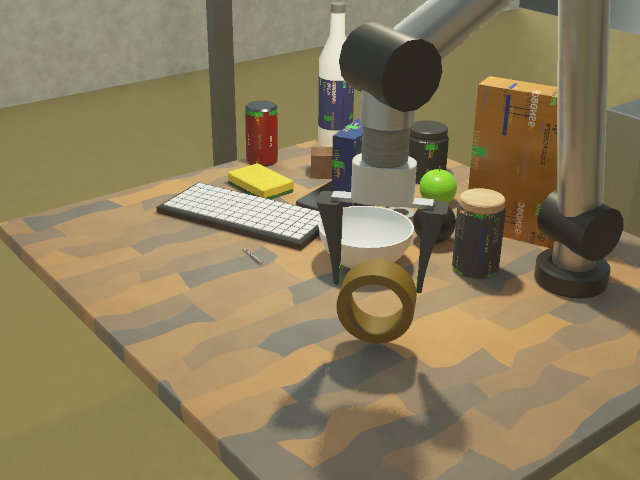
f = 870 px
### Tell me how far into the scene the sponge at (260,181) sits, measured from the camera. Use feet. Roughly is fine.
5 feet.

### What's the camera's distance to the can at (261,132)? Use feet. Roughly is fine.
6 feet.

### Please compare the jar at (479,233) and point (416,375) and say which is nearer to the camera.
Point (416,375).

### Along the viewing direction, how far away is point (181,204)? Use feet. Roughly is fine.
5 feet.

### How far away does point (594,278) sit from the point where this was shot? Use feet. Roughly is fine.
4 feet.

